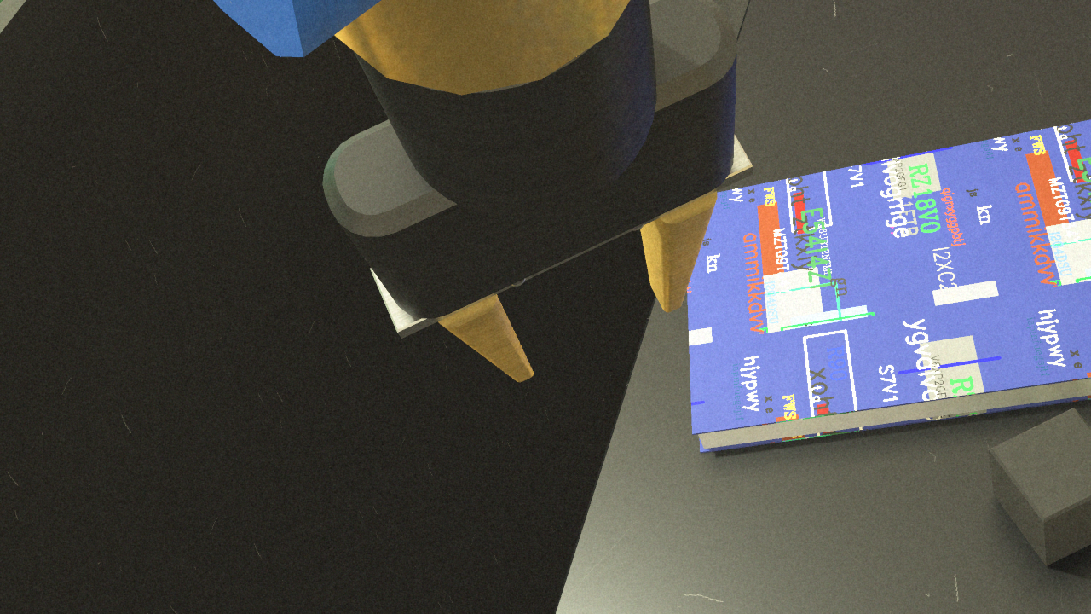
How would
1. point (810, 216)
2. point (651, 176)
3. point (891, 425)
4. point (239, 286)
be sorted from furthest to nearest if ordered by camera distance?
1. point (239, 286)
2. point (810, 216)
3. point (891, 425)
4. point (651, 176)

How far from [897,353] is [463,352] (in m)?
0.673

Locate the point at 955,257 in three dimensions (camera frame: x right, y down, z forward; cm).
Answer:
(19.3, -2.3, 59.1)

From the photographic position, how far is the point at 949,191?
2.023 feet

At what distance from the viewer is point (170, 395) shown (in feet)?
2.756

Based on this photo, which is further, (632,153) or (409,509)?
(409,509)

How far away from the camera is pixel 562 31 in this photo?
0.197 m

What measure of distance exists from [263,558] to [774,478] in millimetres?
497

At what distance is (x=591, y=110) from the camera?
8.94 inches

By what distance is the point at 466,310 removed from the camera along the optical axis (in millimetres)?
329

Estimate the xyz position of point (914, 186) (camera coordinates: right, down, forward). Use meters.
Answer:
(0.184, -0.060, 0.626)

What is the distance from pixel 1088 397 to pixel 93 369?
56.4 cm

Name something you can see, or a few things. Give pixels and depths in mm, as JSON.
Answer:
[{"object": "cube", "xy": [1047, 484], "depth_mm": 485}]

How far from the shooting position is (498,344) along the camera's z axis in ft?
1.178

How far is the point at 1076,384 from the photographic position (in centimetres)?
53.8

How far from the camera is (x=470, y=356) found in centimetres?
121.2

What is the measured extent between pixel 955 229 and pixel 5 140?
515 mm

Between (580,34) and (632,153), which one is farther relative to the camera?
(632,153)
